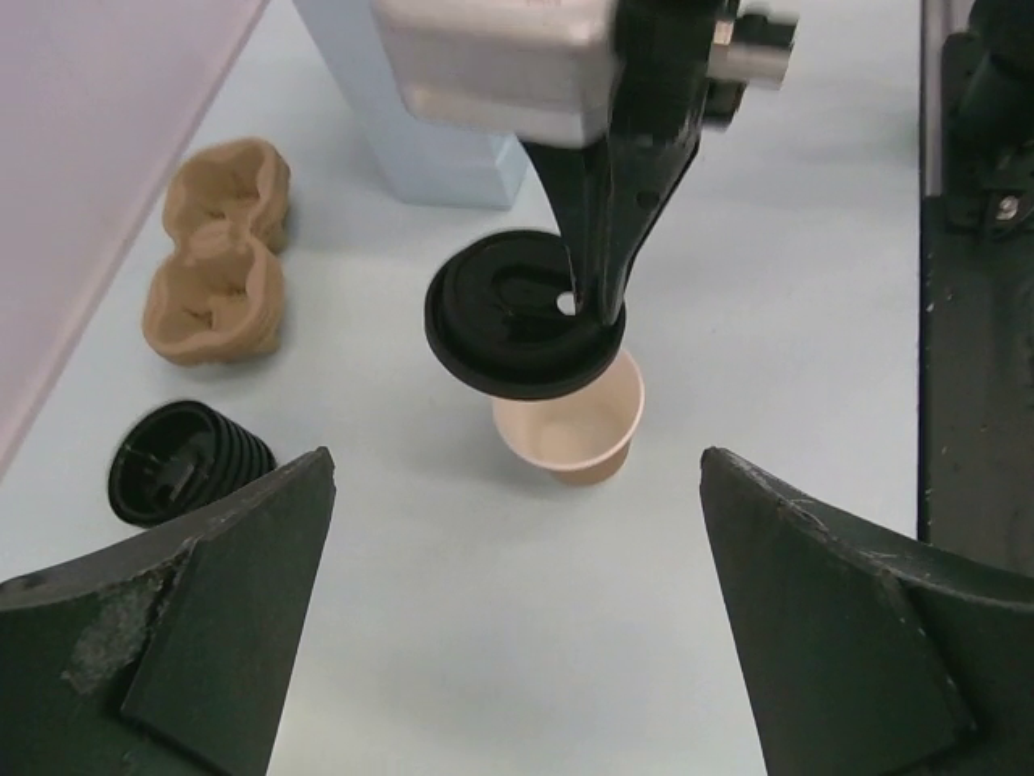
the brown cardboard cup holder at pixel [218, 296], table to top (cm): 6.4
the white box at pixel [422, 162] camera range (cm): 51.4
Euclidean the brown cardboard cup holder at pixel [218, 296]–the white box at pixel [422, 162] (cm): 20.8
